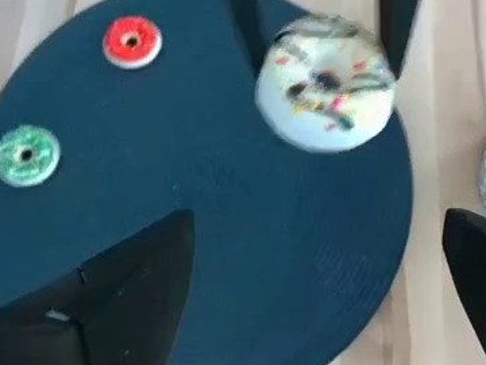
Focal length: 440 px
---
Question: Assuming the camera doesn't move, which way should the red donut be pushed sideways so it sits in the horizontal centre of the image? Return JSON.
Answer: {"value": "right"}

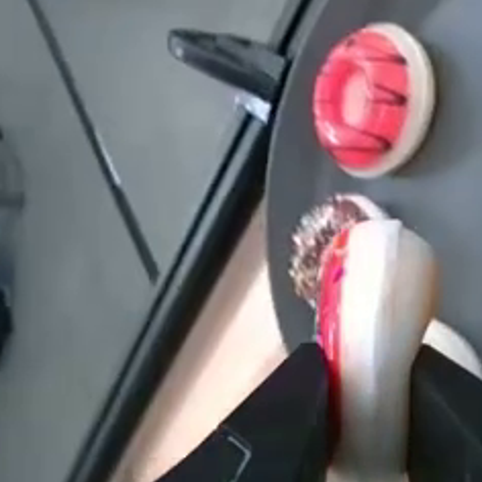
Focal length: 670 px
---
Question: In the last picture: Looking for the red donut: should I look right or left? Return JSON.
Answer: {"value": "right"}

